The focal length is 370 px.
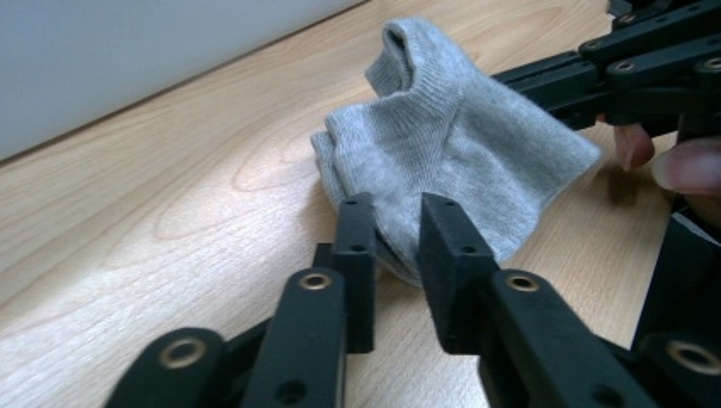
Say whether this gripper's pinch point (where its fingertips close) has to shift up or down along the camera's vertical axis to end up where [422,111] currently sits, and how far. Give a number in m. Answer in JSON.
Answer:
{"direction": "up", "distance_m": 0.033}

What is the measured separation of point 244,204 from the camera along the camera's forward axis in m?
0.126

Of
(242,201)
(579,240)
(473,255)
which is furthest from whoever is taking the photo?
(579,240)

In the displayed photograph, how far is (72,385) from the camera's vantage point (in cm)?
8.7

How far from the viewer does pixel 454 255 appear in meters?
0.067

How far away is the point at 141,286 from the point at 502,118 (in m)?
0.113

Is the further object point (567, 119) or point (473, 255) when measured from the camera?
point (567, 119)

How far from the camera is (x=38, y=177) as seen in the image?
11.3 cm

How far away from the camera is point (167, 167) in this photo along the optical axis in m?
0.127

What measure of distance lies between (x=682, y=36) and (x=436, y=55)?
0.319ft

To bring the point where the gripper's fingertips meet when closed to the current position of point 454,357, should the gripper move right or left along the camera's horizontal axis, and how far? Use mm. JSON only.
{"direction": "right", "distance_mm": 19}

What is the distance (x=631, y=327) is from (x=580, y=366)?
0.118 m

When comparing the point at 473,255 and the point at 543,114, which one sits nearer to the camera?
the point at 473,255

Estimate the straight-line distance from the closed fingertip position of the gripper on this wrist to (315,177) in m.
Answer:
0.042

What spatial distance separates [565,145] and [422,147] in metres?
0.041

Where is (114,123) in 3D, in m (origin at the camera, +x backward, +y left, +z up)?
(-0.132, 0.088, 0.029)

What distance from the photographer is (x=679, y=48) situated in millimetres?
116

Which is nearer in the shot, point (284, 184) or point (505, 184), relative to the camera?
point (505, 184)

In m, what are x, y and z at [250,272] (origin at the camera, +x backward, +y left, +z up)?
(-0.113, 0.033, -0.021)

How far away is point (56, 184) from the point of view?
0.114 metres

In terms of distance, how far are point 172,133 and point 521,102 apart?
12.0 centimetres

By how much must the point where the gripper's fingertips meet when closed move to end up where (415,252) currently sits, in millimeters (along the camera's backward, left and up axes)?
(15, -4, -6)

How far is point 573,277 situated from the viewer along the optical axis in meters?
0.143

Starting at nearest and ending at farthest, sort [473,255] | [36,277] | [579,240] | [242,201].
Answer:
[473,255] → [36,277] → [242,201] → [579,240]

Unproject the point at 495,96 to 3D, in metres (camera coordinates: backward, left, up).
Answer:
(-0.107, -0.040, 0.032)

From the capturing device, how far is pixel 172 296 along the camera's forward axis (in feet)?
0.339

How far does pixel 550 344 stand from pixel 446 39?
9.3 cm
